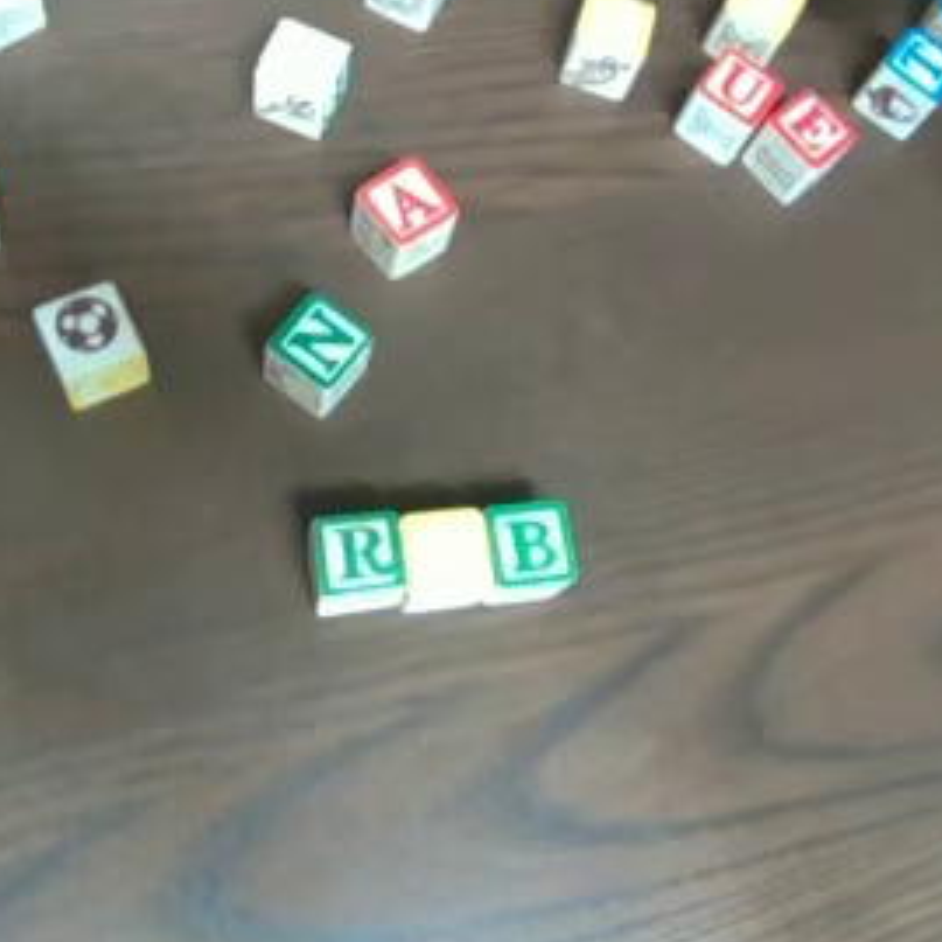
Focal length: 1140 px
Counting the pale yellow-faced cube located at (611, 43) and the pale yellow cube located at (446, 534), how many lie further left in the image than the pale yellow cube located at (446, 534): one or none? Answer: none
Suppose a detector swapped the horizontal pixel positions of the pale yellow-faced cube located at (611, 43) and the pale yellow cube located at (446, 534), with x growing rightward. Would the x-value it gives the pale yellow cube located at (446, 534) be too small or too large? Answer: too large
